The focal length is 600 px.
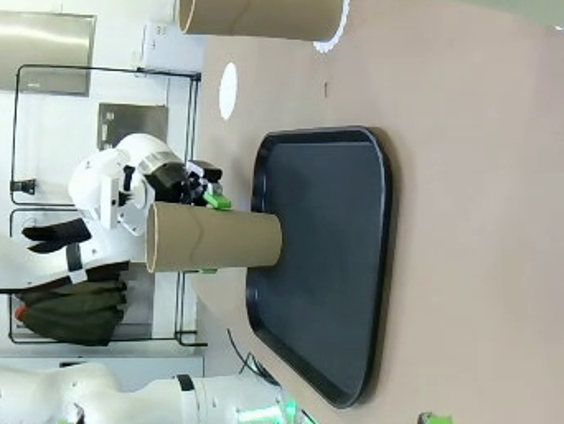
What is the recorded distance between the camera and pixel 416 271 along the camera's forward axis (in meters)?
0.47

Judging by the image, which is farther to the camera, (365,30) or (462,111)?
(365,30)

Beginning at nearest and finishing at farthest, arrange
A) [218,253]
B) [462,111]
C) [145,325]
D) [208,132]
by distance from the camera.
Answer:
[462,111] → [218,253] → [208,132] → [145,325]

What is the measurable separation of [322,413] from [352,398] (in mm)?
92

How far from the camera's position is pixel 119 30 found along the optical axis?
13.775 feet

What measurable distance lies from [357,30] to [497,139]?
24.2 centimetres

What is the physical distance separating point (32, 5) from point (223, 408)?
3892 millimetres

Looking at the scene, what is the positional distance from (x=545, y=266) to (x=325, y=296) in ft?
0.99

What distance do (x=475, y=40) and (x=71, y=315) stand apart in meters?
3.99

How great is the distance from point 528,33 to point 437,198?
0.14m

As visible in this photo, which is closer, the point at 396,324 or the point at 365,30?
the point at 396,324

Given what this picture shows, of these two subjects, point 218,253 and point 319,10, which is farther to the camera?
point 218,253

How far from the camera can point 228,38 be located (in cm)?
100.4

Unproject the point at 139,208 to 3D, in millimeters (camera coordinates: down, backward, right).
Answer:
(-6, -803, -194)

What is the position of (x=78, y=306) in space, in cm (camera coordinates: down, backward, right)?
(64.2, -396.6, -141.6)

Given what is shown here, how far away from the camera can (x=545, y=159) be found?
13.45 inches

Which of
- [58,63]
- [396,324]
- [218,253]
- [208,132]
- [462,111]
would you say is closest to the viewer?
[462,111]

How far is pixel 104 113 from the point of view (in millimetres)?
4225

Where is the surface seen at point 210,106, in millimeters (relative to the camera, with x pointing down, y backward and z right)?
(-197, -1097, -131)

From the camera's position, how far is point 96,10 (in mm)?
4130

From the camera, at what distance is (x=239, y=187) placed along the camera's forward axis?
90.8cm

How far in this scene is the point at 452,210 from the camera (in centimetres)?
42.8

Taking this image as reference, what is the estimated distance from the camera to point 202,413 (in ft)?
3.28
